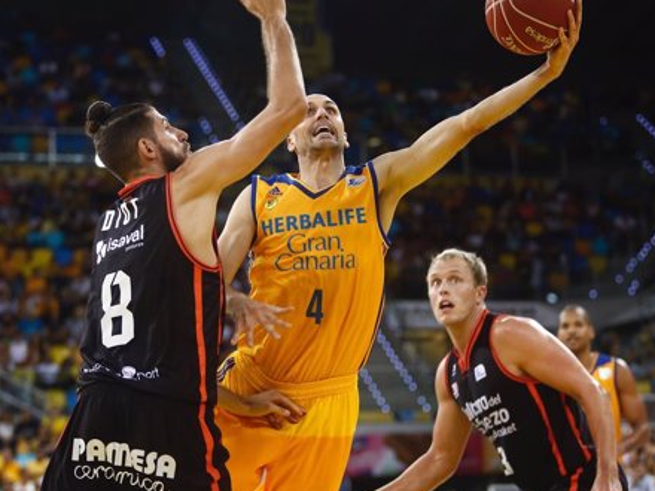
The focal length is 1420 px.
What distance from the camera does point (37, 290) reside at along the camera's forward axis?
21045mm

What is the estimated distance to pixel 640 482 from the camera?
15250mm

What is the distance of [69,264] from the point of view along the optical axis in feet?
71.6

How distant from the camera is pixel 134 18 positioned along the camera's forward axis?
28451mm

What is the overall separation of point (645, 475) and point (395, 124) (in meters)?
13.0

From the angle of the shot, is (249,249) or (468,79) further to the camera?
(468,79)

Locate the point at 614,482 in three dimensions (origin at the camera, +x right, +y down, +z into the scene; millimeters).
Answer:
(1158, 959, 5737)

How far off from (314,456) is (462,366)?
0.92 m

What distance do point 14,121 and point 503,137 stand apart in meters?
9.08

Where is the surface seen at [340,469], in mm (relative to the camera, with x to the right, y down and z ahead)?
(53, 936, 5905)

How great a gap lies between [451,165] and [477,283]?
19411mm

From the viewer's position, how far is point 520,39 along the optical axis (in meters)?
6.05

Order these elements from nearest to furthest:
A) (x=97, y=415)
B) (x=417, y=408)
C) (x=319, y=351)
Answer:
(x=97, y=415), (x=319, y=351), (x=417, y=408)

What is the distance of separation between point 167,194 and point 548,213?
21247 millimetres

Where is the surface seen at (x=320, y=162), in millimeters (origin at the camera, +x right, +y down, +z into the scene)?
(-29, -354, 6087)

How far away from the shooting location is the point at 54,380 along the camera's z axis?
1884cm

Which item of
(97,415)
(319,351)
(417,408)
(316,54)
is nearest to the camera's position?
(97,415)

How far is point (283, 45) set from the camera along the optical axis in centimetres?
476

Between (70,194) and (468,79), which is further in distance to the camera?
(468,79)

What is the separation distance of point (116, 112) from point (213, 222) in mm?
553

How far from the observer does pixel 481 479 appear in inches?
794

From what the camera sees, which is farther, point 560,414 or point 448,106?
point 448,106

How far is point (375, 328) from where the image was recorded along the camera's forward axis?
6.01 m
